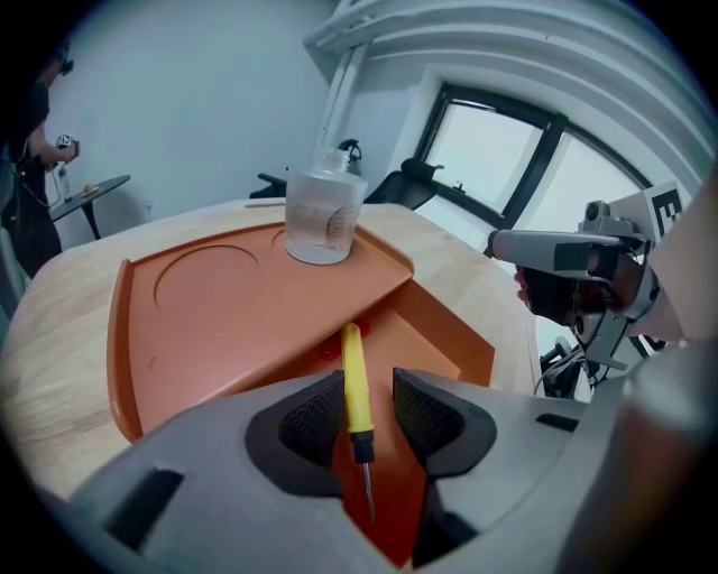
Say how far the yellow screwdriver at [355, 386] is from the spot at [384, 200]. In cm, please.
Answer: 117.1 centimetres
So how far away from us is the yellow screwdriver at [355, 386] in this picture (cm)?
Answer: I'd say 11.5 centimetres.
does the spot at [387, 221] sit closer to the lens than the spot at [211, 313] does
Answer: no
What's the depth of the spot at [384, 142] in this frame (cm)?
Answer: The spot at [384, 142] sits about 109.2 centimetres away.
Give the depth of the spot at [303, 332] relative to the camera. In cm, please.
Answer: I'd estimate 9.7 centimetres.
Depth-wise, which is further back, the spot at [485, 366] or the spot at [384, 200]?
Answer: It's the spot at [384, 200].
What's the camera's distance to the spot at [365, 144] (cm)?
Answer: 120.8 centimetres from the camera.
